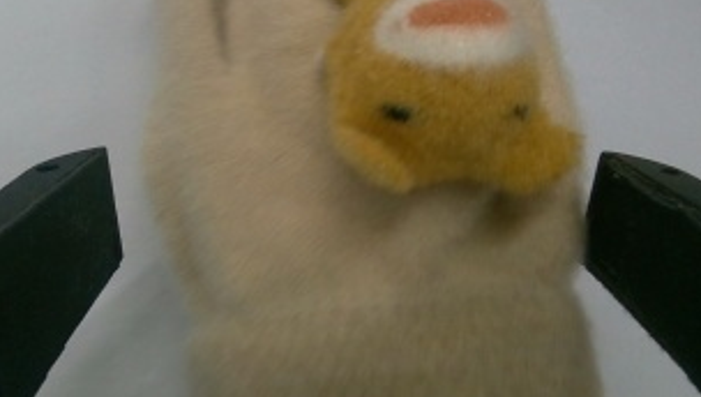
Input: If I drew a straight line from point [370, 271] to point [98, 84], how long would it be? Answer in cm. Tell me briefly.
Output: The distance of point [370, 271] from point [98, 84] is about 10.3 centimetres.
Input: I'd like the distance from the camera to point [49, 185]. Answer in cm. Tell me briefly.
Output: Point [49, 185] has a depth from the camera of 6.9 centimetres.
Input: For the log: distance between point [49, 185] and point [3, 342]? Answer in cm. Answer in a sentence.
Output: The segment joining point [49, 185] and point [3, 342] has a length of 2.2 centimetres.
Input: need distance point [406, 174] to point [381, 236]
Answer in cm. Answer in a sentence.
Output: Measured in 3D, the distance from point [406, 174] to point [381, 236] is 1.3 centimetres.
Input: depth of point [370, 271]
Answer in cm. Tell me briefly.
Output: From the lens, point [370, 271] is about 8.8 centimetres away.
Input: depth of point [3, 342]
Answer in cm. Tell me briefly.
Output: The camera sees point [3, 342] at a depth of 5.9 centimetres.
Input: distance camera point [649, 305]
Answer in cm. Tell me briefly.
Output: By my estimate, point [649, 305] is 7.9 centimetres from the camera.
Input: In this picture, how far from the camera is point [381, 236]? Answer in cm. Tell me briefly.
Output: Point [381, 236] sits 8.9 centimetres from the camera.
